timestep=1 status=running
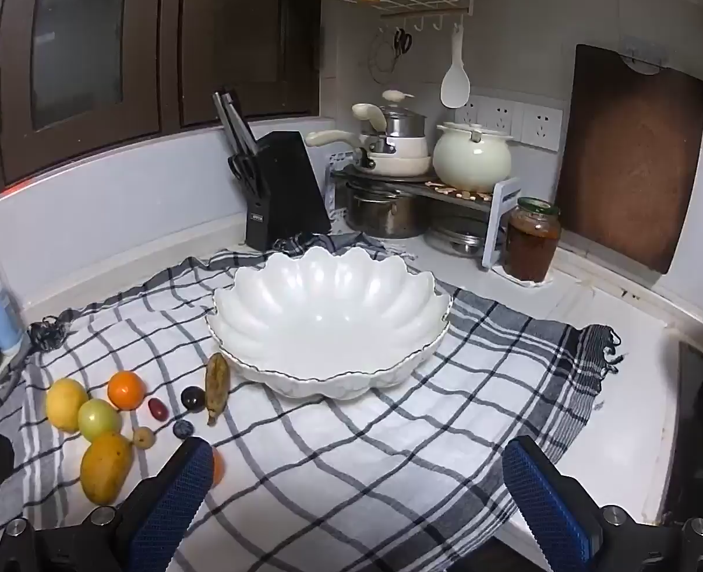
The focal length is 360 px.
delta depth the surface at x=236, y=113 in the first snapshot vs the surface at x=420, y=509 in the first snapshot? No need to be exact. about 27cm
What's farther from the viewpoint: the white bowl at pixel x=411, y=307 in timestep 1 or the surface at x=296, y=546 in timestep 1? the white bowl at pixel x=411, y=307 in timestep 1
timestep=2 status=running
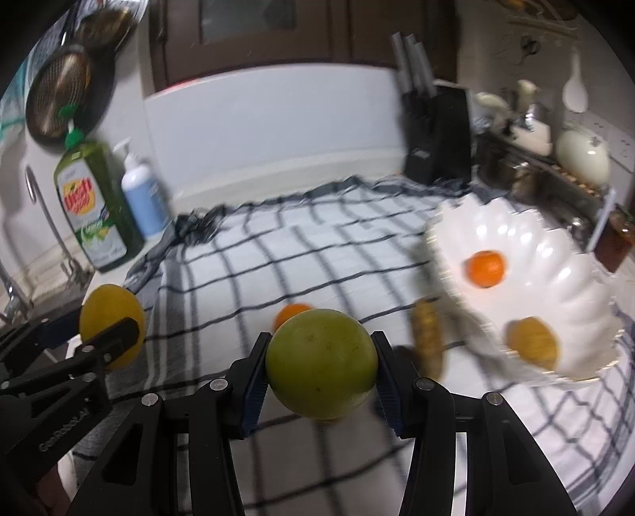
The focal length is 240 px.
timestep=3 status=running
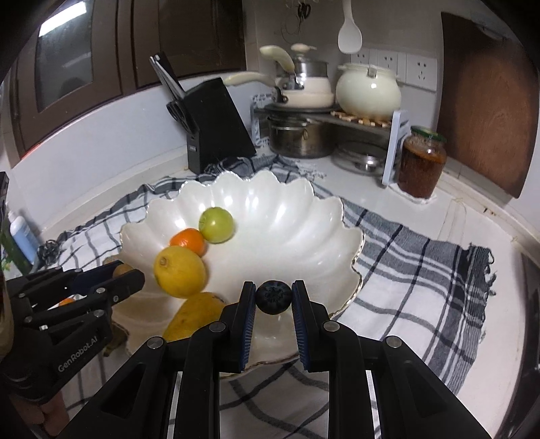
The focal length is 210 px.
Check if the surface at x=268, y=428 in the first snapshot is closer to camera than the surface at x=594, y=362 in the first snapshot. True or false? true
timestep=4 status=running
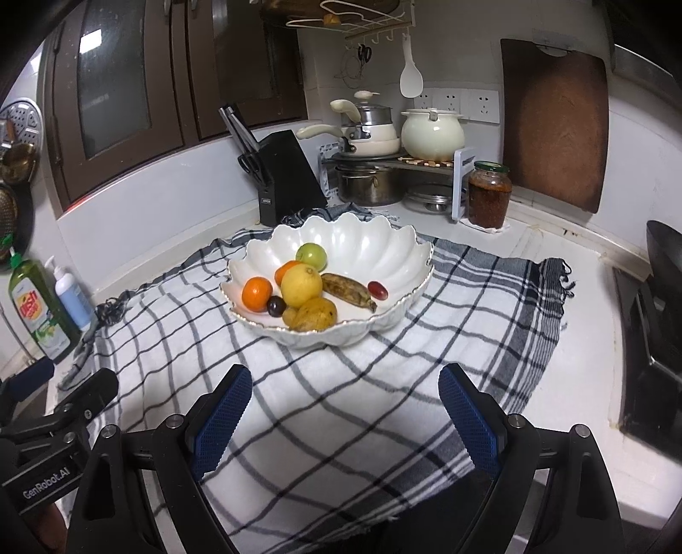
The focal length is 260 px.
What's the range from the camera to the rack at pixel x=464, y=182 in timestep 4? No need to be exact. about 50cm
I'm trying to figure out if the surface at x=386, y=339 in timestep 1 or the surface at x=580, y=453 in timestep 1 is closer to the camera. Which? the surface at x=580, y=453 in timestep 1
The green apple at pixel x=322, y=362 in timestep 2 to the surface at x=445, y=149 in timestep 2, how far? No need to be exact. about 49cm
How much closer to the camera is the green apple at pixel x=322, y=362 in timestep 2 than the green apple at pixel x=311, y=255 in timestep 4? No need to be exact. 31cm
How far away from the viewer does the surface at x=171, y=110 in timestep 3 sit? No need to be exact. about 39cm
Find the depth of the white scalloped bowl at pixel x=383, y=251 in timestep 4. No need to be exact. about 42cm
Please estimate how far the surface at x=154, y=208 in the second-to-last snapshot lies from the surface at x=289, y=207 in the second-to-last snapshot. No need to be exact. about 20cm
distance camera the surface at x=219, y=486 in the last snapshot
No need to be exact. about 17cm
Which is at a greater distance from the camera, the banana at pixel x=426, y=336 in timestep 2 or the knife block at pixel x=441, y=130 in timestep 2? the knife block
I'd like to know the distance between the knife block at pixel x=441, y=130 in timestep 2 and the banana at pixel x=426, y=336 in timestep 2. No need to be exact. about 40cm
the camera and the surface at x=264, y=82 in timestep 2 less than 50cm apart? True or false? true
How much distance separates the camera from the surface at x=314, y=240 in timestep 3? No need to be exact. about 25cm
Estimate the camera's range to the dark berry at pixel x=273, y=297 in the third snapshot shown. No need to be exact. about 11cm
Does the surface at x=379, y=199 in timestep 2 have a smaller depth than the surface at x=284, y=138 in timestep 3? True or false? true
